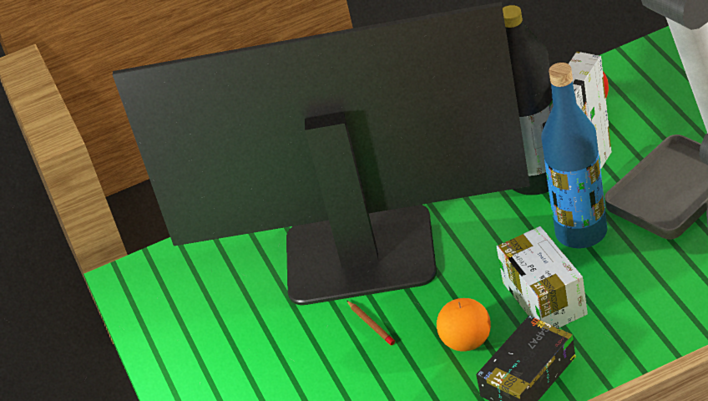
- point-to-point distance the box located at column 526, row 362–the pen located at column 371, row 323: 0.8 feet
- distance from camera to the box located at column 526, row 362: 7.4 feet
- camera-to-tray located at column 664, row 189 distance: 8.2 feet
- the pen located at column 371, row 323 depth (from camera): 7.9 feet
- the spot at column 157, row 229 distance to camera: 13.1 feet
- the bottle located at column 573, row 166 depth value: 7.7 feet
